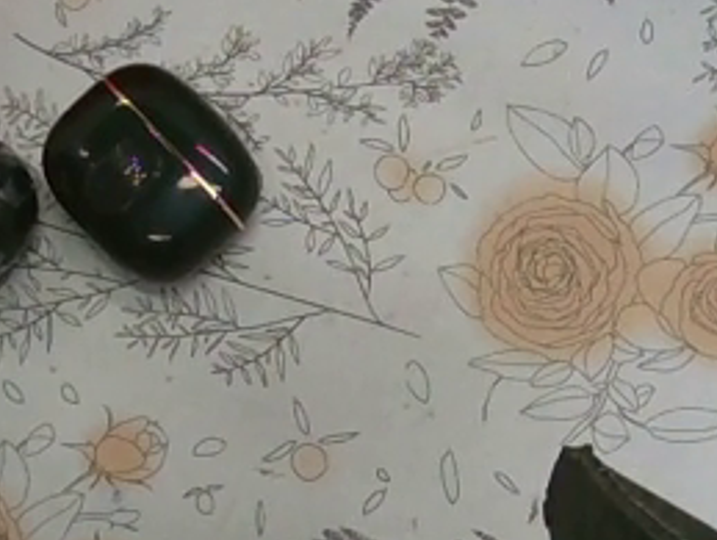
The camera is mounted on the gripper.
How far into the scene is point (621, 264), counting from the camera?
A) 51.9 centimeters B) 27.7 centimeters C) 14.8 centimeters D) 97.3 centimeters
B
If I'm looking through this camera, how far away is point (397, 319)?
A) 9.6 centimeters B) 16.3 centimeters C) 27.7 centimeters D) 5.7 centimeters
C
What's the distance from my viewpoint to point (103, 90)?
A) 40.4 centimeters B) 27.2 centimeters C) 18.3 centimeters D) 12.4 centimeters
B
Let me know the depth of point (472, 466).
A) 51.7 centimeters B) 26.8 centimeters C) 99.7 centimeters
B
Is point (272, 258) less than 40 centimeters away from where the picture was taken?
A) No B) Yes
B
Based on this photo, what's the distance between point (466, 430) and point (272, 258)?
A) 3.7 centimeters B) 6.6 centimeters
B
